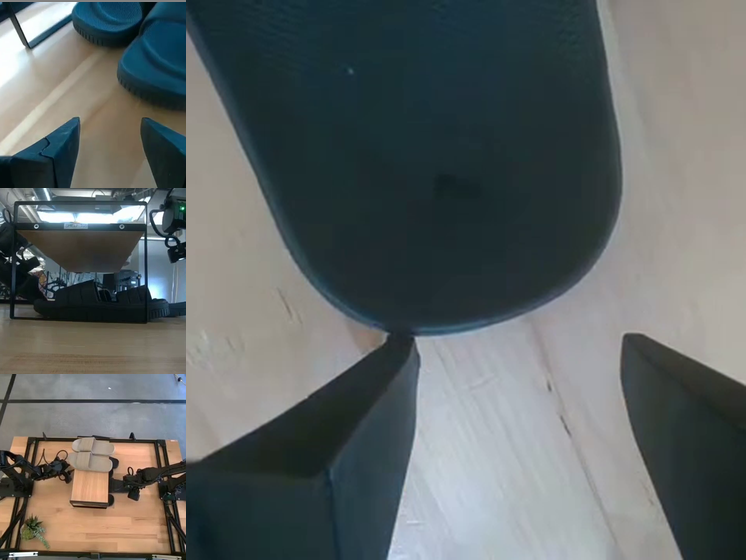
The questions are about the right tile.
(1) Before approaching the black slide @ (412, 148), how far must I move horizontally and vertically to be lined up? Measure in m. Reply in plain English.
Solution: About 0.028m to the left and 0.043m up.
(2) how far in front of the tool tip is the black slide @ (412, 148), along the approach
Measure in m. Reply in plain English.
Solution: Estimated 0.030m.
